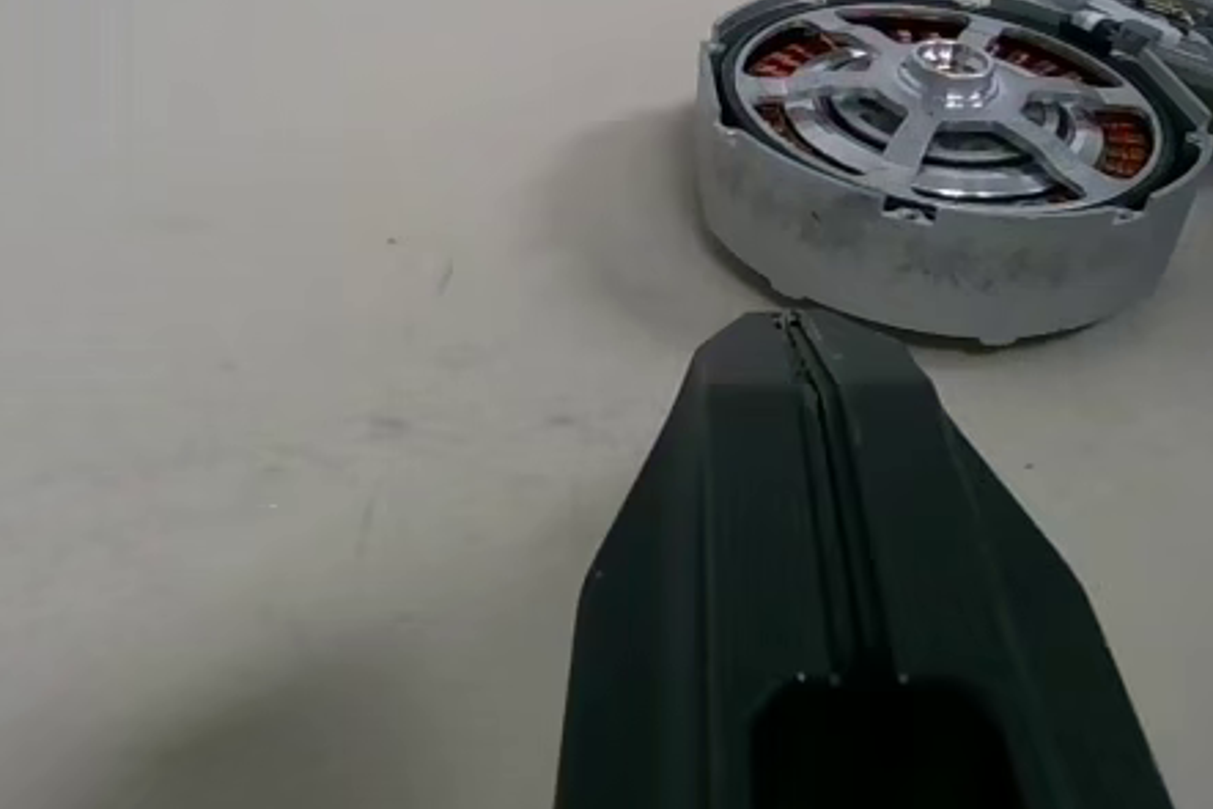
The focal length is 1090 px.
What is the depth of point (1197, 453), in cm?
15.8
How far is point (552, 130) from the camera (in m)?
0.227
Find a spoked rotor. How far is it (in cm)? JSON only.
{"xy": [948, 111], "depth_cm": 18.8}
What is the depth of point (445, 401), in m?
0.158
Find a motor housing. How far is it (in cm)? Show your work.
Location: (915, 239)
Endpoints: (697, 113), (1189, 210)
Apparent size = sqrt((1189 - 697)^2 + (210 - 113)^2) = 501 px
True size ≈ 8.2 cm
Distance from the camera = focal length * true size / apparent size = 1090 * 8.2 / 501 = 17.8 cm
